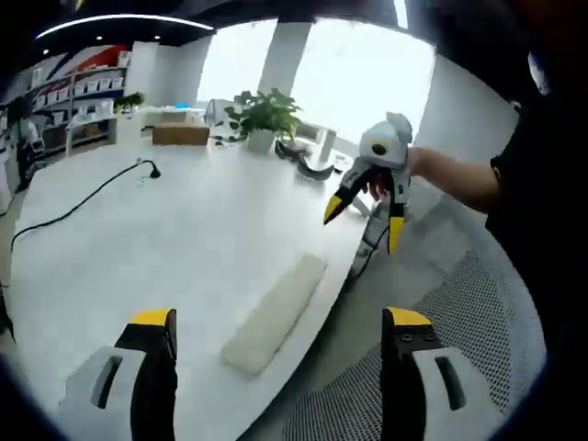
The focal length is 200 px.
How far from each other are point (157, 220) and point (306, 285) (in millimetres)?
342

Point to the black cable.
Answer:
[80,206]

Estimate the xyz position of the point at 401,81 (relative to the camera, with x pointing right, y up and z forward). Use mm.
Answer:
(1459, 1783, 1660)

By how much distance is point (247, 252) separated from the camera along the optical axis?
0.37 meters

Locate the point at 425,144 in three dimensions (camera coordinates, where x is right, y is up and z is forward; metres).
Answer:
(1.766, 0.974, 1.853)

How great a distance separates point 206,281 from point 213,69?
485.3cm

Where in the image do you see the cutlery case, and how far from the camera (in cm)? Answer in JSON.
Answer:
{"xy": [274, 313], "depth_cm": 27.3}

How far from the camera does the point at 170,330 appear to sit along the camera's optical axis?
7.8 centimetres

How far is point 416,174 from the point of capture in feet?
1.03

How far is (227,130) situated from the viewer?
90.1cm

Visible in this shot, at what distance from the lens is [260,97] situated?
0.91m

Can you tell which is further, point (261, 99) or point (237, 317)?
point (261, 99)

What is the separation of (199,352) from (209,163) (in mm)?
673

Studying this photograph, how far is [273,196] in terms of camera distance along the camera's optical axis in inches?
23.83

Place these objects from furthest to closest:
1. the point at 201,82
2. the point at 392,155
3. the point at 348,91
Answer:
the point at 201,82
the point at 348,91
the point at 392,155

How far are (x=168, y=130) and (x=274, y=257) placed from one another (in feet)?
2.82

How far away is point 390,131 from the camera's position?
0.23 meters

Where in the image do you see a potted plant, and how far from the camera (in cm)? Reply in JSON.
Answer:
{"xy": [266, 114], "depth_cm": 90.0}

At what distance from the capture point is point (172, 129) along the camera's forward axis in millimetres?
768
